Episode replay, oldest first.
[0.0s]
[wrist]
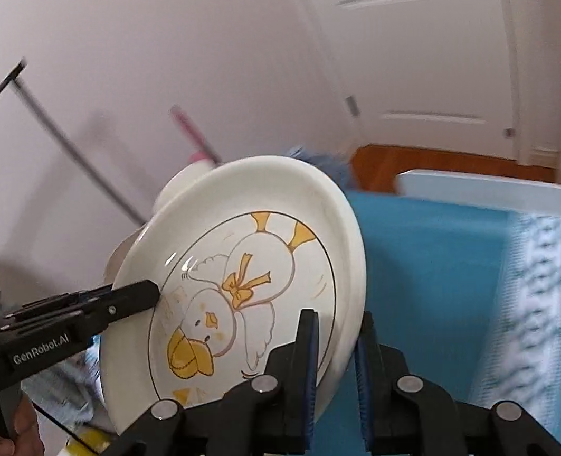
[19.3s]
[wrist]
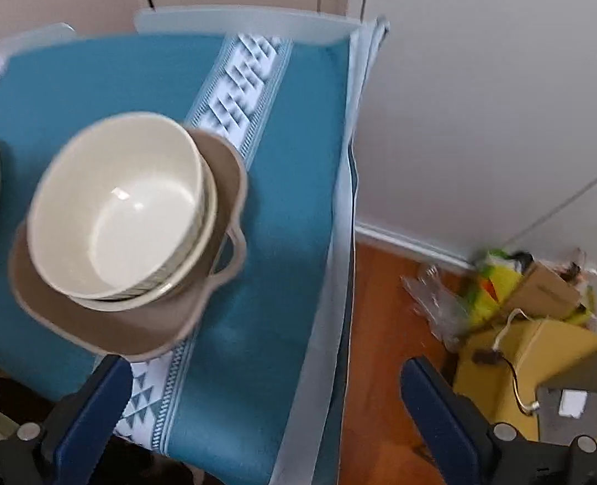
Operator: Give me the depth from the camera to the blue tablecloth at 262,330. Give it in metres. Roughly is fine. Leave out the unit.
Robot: 0.22
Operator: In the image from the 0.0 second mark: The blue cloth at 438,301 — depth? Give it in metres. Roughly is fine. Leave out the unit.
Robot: 0.23
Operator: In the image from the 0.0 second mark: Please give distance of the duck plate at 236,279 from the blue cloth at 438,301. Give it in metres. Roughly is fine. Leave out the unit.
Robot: 0.16
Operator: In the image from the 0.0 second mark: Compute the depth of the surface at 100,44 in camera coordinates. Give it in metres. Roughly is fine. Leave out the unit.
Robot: 0.70
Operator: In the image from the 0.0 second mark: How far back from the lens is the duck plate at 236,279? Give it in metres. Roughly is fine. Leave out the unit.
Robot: 0.18
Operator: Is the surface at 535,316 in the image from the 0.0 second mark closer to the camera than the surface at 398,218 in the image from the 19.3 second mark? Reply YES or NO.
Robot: YES
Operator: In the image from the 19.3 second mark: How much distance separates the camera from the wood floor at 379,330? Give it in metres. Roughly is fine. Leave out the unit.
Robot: 0.91
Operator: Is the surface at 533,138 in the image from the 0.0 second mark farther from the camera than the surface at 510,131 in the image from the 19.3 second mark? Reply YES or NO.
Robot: YES
